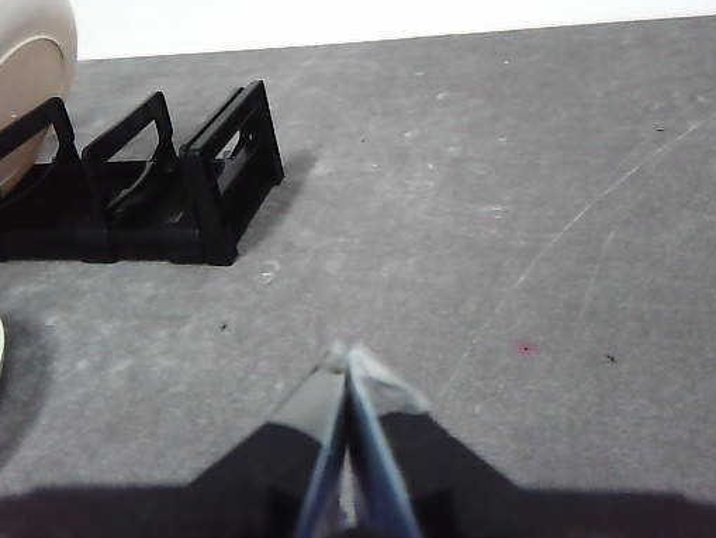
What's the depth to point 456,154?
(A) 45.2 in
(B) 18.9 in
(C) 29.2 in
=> (B) 18.9 in
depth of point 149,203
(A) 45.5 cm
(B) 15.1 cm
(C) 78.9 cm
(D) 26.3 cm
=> (A) 45.5 cm
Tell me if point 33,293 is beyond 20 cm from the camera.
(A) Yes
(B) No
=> (A) Yes
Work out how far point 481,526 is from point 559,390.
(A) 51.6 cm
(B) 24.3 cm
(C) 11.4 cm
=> (B) 24.3 cm
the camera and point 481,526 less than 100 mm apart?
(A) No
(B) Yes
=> (B) Yes
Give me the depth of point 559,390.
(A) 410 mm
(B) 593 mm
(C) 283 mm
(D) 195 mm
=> (C) 283 mm
